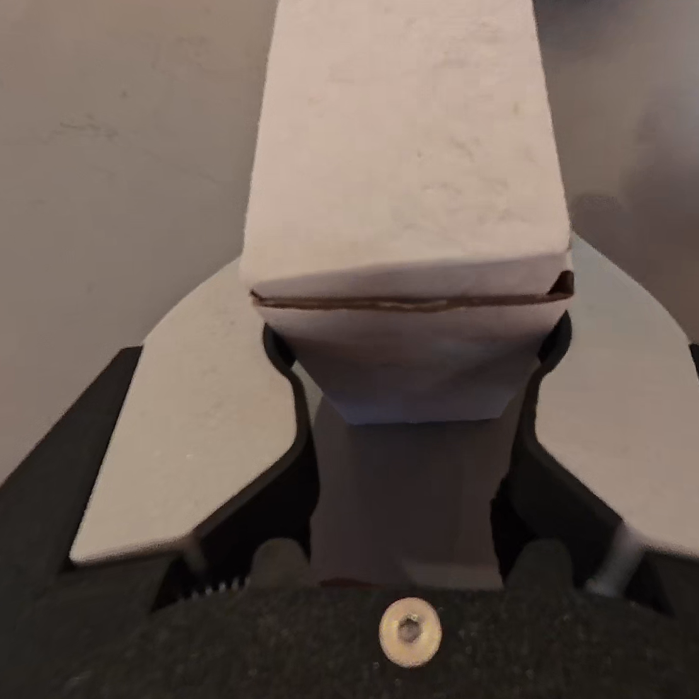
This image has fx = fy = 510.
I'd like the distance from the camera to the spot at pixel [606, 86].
20.8 centimetres
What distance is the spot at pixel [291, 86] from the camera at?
8.9 centimetres
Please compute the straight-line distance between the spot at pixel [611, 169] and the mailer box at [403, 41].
15.0 centimetres
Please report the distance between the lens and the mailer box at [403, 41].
8.6 centimetres
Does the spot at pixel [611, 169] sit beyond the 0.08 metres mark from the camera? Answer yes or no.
yes
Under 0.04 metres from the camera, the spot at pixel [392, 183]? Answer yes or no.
no
